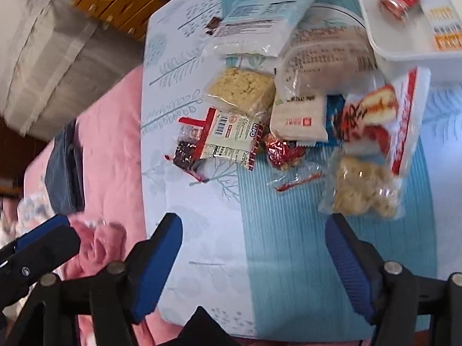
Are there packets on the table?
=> Yes, several packets
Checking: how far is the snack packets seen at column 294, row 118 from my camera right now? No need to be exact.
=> approximately 27 cm
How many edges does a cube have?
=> 12 edges
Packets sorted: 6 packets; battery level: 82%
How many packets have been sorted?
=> 6 packets
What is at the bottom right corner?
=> Part of the gripper
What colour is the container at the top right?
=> The container is white.
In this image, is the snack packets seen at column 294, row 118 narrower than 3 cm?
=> no
